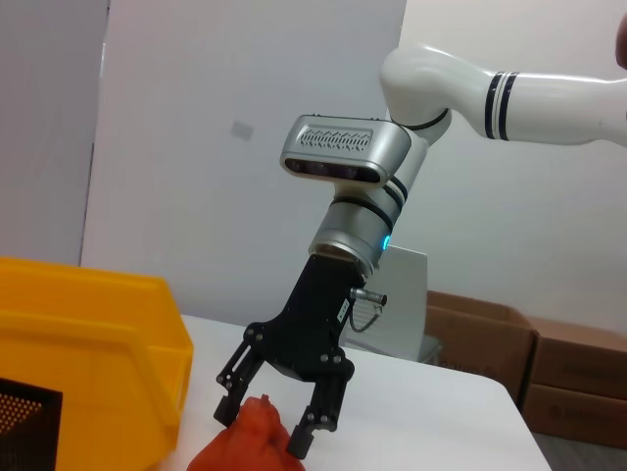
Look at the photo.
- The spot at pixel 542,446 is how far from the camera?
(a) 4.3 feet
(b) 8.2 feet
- b
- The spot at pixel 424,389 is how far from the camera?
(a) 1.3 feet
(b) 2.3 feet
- b
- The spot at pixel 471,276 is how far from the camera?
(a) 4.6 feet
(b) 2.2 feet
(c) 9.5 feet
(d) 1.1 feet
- c
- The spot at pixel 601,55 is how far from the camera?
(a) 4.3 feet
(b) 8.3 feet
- b
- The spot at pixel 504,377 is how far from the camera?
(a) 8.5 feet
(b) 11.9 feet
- a
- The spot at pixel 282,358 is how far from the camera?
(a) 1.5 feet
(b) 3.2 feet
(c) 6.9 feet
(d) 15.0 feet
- a
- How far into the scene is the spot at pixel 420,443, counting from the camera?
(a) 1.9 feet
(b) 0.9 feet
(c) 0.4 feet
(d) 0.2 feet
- a
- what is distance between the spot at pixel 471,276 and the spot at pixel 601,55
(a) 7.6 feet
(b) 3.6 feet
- b
